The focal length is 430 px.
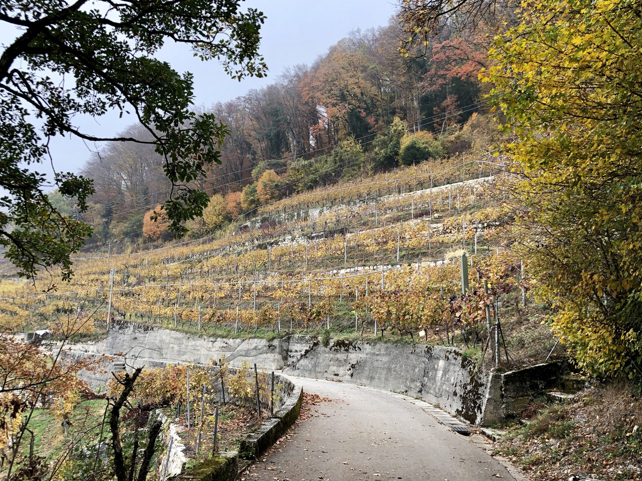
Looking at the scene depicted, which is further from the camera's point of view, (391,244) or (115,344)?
(115,344)

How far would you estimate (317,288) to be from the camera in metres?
21.6

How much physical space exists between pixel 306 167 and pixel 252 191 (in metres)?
6.79

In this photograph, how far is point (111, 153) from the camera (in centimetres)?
6988

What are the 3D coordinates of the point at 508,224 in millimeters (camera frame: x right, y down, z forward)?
(3359, -292, 7710)

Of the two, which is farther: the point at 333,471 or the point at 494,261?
the point at 494,261

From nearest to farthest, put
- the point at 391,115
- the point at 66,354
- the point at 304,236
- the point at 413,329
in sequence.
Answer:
the point at 413,329 < the point at 66,354 < the point at 304,236 < the point at 391,115

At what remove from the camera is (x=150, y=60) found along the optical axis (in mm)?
4212

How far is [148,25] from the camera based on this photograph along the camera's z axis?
173 inches

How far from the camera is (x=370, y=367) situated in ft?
46.7

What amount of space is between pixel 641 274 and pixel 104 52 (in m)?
5.69

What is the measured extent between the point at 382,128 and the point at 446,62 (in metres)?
8.90

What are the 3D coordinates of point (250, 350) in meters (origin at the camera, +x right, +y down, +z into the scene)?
(-3.28, 5.10, 19.94)

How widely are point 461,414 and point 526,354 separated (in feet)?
5.85

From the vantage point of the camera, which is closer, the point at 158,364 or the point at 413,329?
the point at 413,329

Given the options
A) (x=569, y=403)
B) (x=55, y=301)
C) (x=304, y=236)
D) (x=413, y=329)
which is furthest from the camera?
(x=55, y=301)

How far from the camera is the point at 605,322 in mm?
5231

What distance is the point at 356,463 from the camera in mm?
5629

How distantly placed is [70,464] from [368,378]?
879cm

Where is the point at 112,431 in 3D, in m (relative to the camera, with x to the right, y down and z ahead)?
(-1.43, 1.32, 2.95)

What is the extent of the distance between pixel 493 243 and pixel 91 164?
77516 mm

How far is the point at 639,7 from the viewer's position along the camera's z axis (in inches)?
125

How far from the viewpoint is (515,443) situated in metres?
6.52
